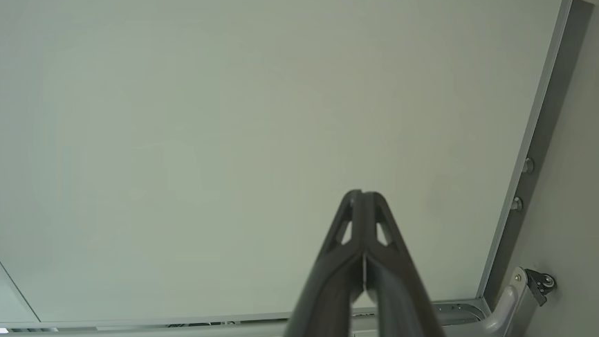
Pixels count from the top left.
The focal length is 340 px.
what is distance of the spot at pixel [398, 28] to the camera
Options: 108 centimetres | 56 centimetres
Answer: 56 centimetres
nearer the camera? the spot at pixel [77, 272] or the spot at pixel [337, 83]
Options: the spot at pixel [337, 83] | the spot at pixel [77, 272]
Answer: the spot at pixel [337, 83]
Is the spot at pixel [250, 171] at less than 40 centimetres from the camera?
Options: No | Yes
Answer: No
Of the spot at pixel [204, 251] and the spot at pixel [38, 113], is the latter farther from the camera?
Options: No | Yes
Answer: No
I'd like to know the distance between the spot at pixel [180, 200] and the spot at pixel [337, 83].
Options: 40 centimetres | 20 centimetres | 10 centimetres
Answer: 40 centimetres
